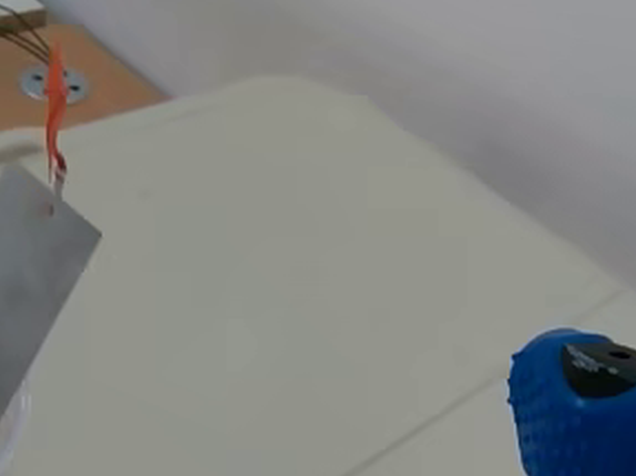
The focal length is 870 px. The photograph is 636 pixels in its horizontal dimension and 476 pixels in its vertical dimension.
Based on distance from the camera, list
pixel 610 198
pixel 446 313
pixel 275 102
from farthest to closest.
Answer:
pixel 610 198 → pixel 275 102 → pixel 446 313

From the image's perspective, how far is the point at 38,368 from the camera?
376mm

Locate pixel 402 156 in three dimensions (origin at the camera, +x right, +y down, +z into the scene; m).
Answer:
(0.054, -0.052, 0.588)

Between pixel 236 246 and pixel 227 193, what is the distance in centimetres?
4.6

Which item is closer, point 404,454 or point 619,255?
point 404,454

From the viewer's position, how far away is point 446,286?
19.49 inches

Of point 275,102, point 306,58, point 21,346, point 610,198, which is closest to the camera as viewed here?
point 21,346

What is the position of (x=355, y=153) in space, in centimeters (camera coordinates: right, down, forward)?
(2.3, -5.3, 57.7)

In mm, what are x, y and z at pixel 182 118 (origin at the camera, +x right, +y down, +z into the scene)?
(-86, -74, 554)

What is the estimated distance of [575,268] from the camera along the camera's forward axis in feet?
1.77

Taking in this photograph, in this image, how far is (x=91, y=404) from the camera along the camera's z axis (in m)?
0.37

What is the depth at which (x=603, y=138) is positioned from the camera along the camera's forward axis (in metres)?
0.67

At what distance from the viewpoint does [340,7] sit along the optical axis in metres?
0.79

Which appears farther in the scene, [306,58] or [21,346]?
[306,58]

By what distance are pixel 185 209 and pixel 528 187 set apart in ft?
1.11

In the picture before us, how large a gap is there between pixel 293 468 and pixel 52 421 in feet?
0.35

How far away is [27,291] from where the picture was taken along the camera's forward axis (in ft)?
0.84

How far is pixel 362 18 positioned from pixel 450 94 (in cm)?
10.6

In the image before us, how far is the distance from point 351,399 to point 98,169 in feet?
0.66

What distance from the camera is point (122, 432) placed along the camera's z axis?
0.36 metres

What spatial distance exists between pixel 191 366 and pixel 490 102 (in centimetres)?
41.0

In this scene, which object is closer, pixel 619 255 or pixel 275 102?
pixel 275 102

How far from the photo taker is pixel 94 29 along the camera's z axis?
3.406 feet
